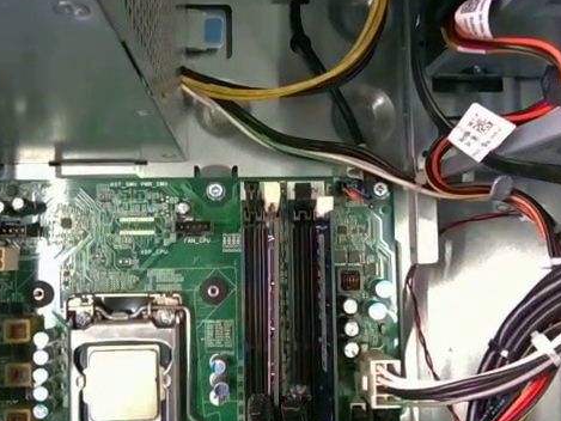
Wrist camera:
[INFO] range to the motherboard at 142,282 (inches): 8
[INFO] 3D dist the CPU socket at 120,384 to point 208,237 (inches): 3
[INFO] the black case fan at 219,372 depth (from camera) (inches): can't see any black case fan
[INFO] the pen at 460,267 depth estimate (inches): not in the image
